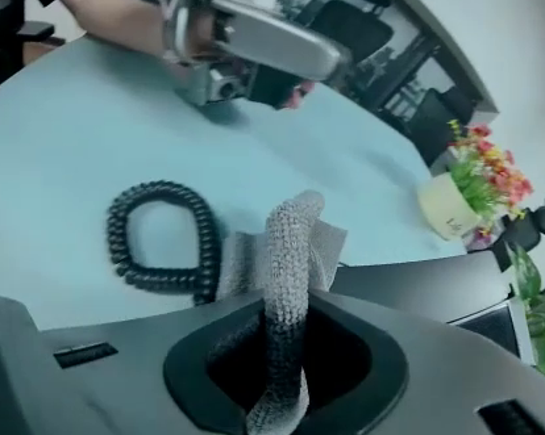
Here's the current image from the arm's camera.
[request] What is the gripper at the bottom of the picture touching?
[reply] Grey textured fabric
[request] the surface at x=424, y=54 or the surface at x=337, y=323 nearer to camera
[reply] surface at x=337, y=323
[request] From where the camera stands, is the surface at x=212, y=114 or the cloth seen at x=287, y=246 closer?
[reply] cloth seen at x=287, y=246
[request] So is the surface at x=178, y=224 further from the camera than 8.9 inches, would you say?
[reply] Nope
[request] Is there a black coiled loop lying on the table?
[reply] Yes, a black coiled loop is lying on the left side of the table.
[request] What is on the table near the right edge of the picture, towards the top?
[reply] A pot of colorful flowers
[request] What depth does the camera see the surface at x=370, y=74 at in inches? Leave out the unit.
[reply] 63.2
